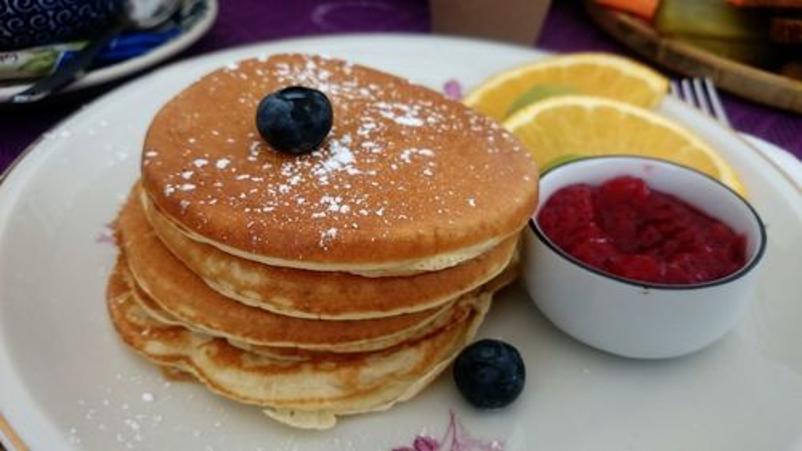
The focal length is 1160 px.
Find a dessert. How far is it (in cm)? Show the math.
Pixel: (316, 235)
Edges: (111, 280), (534, 190)
Size in the image = sqrt((534 - 111)^2 + (280 - 190)^2) = 432 px
Actual size ≈ 9.6 cm
Distance from the camera = focal length * actual size / size in the image = 1160 * 9.6 / 432 = 25.8 cm
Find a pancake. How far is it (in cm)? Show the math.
Pixel: (344, 186)
Edges: (145, 151), (536, 193)
Size in the image = sqrt((536 - 145)^2 + (193 - 151)^2) = 393 px
Actual size ≈ 8.8 cm
Distance from the camera = focal length * actual size / size in the image = 1160 * 8.8 / 393 = 26.0 cm
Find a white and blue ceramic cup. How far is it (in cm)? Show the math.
Pixel: (635, 300)
Edges: (523, 278), (761, 259)
Size in the image = sqrt((761 - 523)^2 + (278 - 259)^2) = 239 px
Actual size ≈ 5.5 cm
Distance from the camera = focal length * actual size / size in the image = 1160 * 5.5 / 239 = 26.7 cm
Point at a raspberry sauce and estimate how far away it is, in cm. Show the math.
Pixel: (640, 233)
Edges: (541, 209), (745, 259)
Size in the image = sqrt((745 - 541)^2 + (259 - 209)^2) = 210 px
Actual size ≈ 5.0 cm
Distance from the camera = focal length * actual size / size in the image = 1160 * 5.0 / 210 = 27.6 cm
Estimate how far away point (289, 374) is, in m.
0.26
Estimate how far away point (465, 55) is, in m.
0.39
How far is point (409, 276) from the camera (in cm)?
25.2
